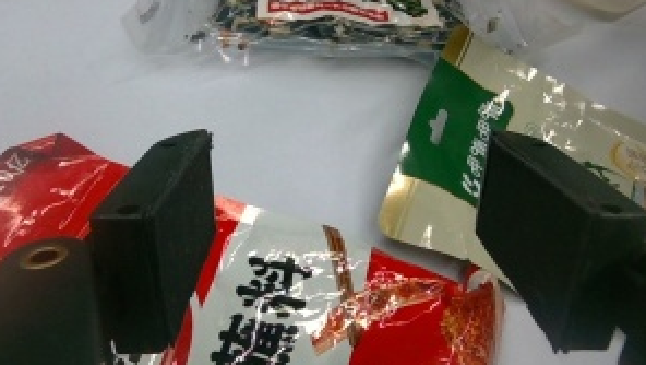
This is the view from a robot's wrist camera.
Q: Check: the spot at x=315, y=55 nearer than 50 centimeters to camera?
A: yes
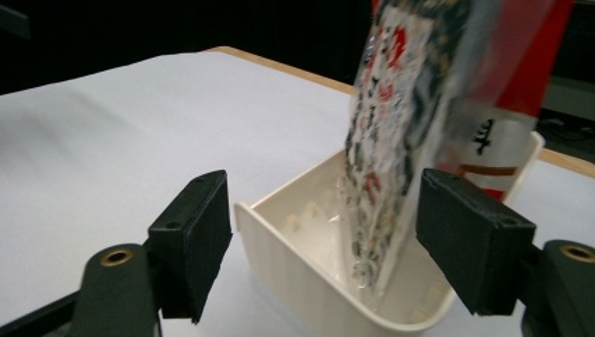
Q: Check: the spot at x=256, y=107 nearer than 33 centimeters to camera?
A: no
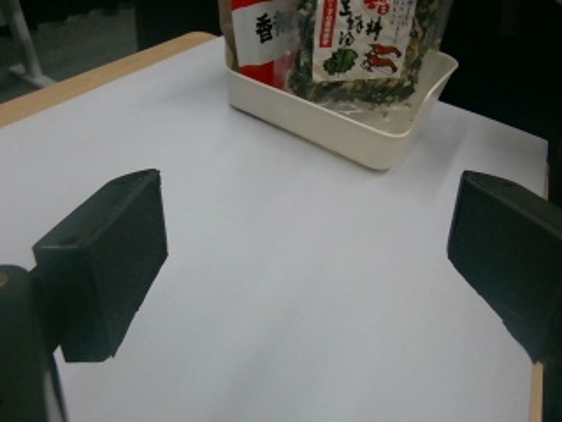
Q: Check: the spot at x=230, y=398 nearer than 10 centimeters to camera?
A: no
